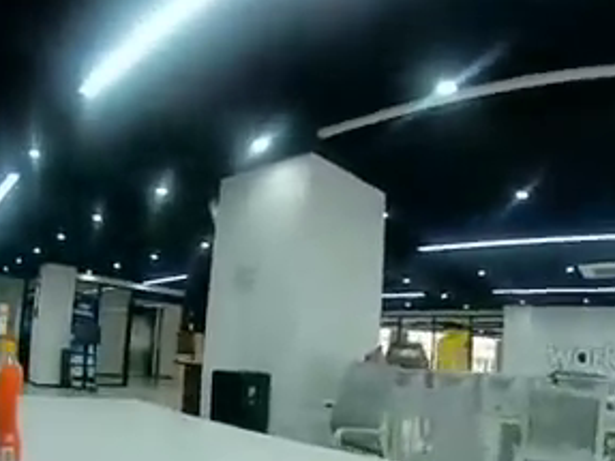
Which one's further back, the point at (298, 354) or the orange bottle at (9, 406)? The point at (298, 354)
Determine the distance from the orange bottle at (9, 406) to the point at (472, 417). No need to be exact. Approx. 2.0 m
What's the distance from my viewpoint to the point at (386, 33)? No need to be exact. Approx. 2.5 m
does the camera sit more than 6 m from the point at (496, 127) No
